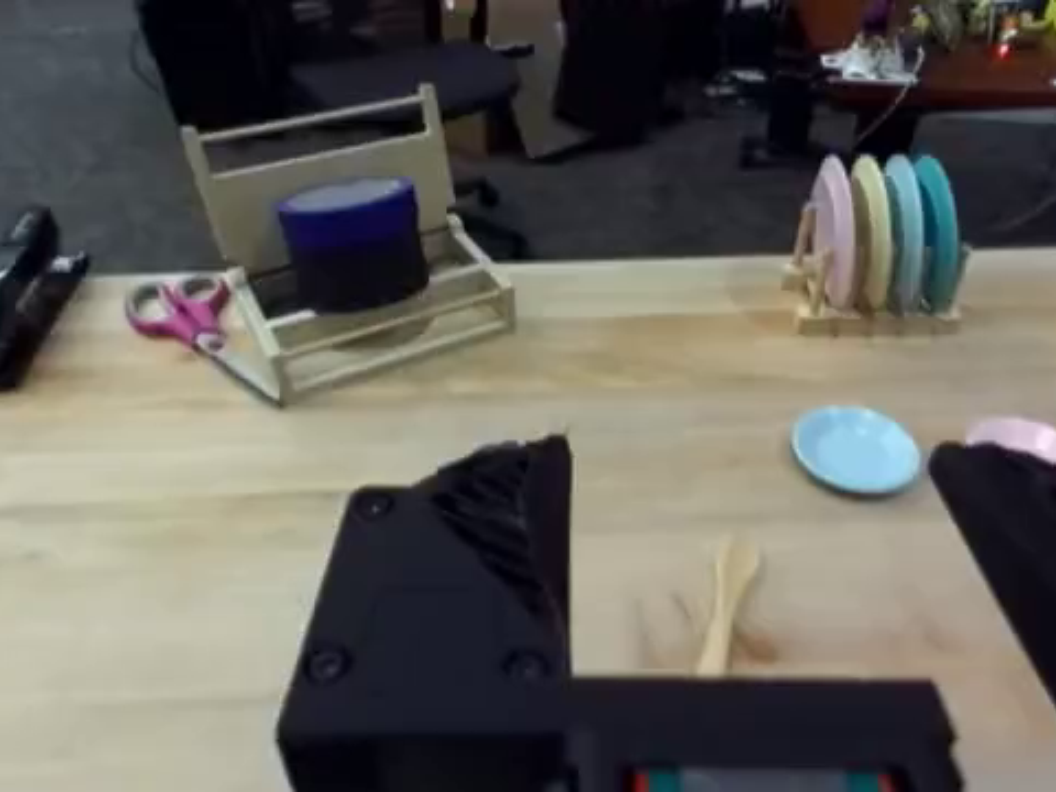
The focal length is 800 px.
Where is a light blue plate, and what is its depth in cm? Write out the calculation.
Pixel: (854, 449)
Opposite edges: (793, 451), (918, 451)
Span in the image = 918 − 793 = 125 px
True span ≈ 8.0 cm
Distance = focal length × true span / span in the image = 800 × 8.0 / 125 = 51.2 cm
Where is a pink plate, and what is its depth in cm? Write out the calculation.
Pixel: (834, 238)
Opposite edges: (827, 157), (840, 306)
Span in the image = √((840 − 827)² + (306 − 157)²) = 150 px
True span ≈ 11.0 cm
Distance = focal length × true span / span in the image = 800 × 11.0 / 150 = 58.7 cm
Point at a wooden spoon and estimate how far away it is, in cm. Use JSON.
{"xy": [738, 562], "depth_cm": 45.6}
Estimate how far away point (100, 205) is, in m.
2.734
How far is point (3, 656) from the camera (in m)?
0.409
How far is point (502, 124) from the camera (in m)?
3.025
